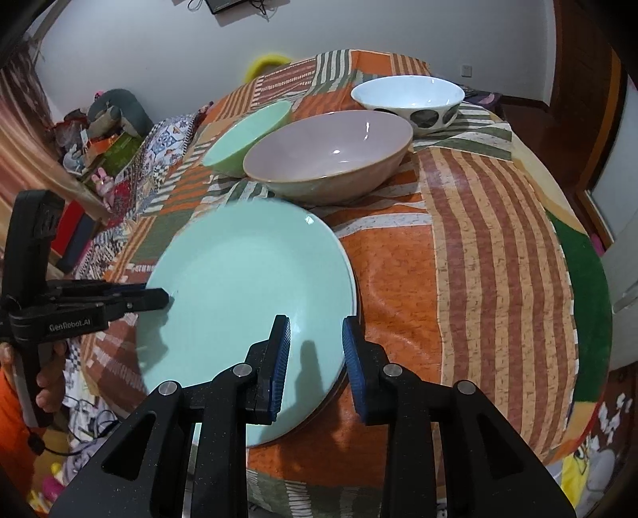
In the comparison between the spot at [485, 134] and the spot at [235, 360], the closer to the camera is the spot at [235, 360].
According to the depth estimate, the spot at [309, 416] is 4.5 in from the camera.
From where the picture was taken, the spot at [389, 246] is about 6.6 in away.
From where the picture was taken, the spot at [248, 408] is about 2.6 in away.
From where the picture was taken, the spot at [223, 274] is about 7.3 in away.
